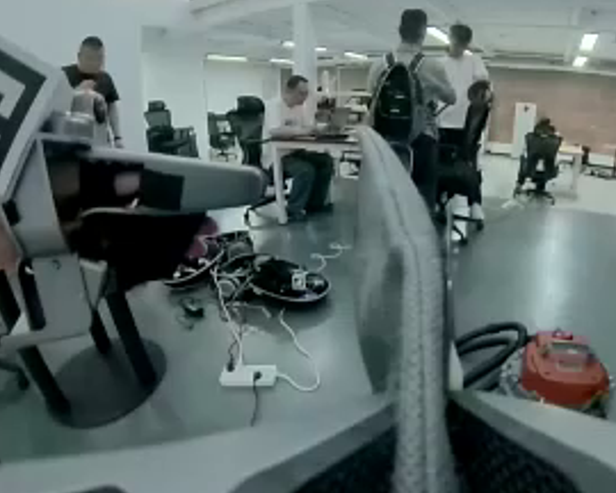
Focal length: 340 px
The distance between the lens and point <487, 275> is 77.1 in.
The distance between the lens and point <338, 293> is 79.3 in.
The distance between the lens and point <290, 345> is 64.6 in.
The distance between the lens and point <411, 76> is 66.9 in.
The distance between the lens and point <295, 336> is 66.7 in.
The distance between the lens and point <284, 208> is 127.6 in.
